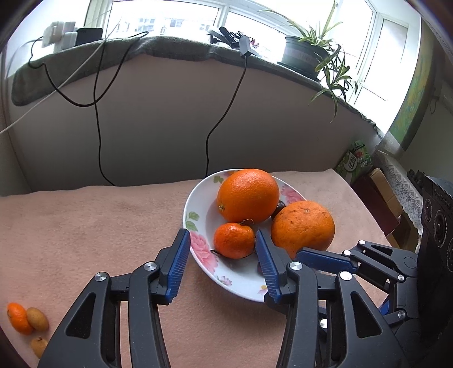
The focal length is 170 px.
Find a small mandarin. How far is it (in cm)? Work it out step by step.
Pixel: (234, 241)
Edges: (233, 259), (235, 222)
Apparent span = √((235 - 233)² + (259 - 222)²) = 37 px
True span ≈ 3.6 cm
Depth = focal length × true span / apparent span = 170 × 3.6 / 37 = 16.5 cm
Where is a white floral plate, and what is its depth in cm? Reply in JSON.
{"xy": [202, 250], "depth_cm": 15.3}
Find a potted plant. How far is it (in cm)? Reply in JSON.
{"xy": [306, 54], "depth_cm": 33.3}
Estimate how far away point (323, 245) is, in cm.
14.6
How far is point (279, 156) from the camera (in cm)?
50.1
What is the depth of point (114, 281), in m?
0.061
